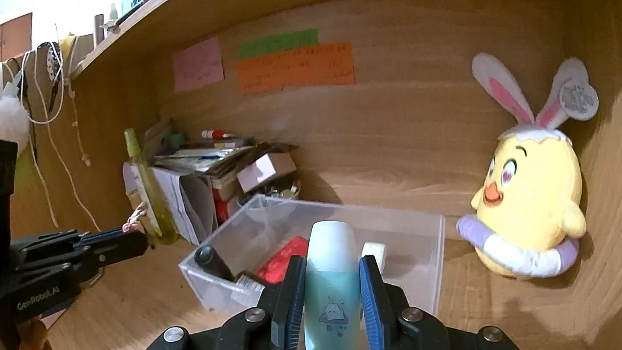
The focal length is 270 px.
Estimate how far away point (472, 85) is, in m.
0.30
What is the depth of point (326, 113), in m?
0.40
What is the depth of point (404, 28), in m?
0.30
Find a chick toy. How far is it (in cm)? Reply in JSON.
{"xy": [527, 224], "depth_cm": 21.3}
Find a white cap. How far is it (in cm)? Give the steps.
Pixel: (333, 242)
Endpoints: (309, 246), (355, 246)
Size in pixels = 355 − 309 = 46 px
True size ≈ 2.2 cm
Distance = focal length × true size / size in pixels = 270 × 2.2 / 46 = 12.9 cm
